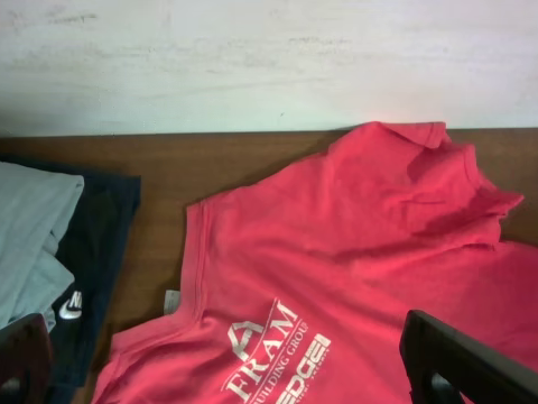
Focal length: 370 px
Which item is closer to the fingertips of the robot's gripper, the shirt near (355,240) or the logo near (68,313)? The logo
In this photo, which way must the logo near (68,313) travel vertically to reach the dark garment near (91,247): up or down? Up
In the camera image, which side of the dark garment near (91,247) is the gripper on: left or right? Right
